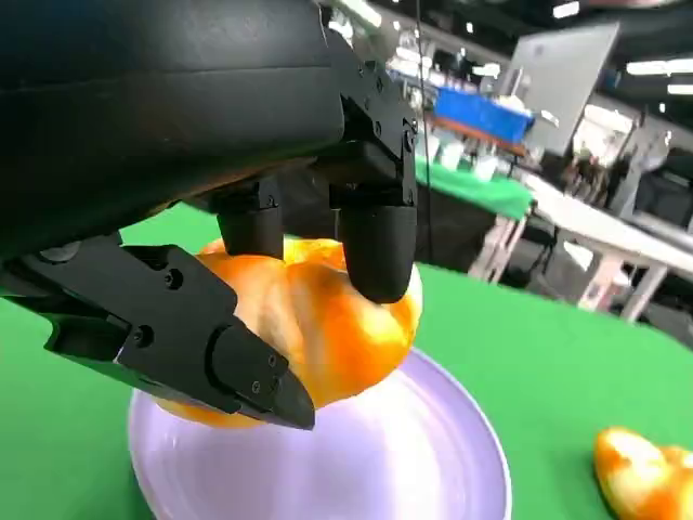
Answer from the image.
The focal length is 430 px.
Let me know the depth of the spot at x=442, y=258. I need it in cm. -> The camera is 107.4 cm from the spot at x=442, y=258.
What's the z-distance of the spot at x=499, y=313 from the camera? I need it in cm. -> 49.1 cm, roughly.
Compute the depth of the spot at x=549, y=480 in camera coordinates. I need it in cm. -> Depth: 26.3 cm.
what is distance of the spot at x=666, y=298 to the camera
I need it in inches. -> Approximately 103.9 in.
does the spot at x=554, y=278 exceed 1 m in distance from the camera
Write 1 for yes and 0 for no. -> 1
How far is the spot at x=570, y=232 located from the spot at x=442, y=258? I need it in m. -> 0.356 m
